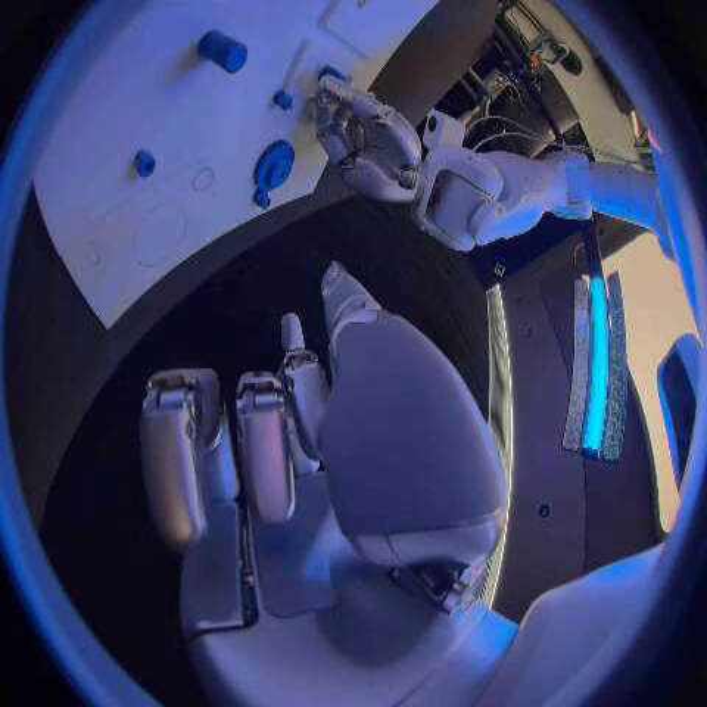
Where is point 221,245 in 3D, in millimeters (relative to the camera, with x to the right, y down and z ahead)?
(-199, -136, 257)

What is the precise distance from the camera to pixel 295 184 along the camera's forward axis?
0.29 metres

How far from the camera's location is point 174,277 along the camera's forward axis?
0.20 m

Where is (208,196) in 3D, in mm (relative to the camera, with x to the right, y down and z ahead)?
(-152, -136, 158)

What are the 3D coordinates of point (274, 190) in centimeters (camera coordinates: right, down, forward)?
(-11.4, -20.2, 25.6)

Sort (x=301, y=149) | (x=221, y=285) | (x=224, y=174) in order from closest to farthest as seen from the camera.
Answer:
(x=224, y=174) → (x=301, y=149) → (x=221, y=285)

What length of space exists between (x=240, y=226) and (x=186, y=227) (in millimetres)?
119

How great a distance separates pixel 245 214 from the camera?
9.41 inches

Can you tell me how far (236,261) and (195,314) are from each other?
0.11m

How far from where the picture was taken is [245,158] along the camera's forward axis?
6.38 inches

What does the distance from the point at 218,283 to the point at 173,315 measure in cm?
9.2

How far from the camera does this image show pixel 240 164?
16.4cm

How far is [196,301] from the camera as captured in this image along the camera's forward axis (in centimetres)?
26.4

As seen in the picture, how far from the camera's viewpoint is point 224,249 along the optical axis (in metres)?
0.27

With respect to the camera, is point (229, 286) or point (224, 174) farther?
point (229, 286)

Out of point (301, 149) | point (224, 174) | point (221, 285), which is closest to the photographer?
point (224, 174)

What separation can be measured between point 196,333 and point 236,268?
12.2 centimetres

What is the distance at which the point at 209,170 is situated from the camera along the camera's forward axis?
0.14 meters

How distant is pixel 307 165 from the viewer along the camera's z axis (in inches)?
10.70

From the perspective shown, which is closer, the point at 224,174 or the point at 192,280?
the point at 224,174

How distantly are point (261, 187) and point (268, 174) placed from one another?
1.8 centimetres

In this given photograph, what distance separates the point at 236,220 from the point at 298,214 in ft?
0.69

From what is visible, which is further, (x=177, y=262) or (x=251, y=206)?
(x=251, y=206)
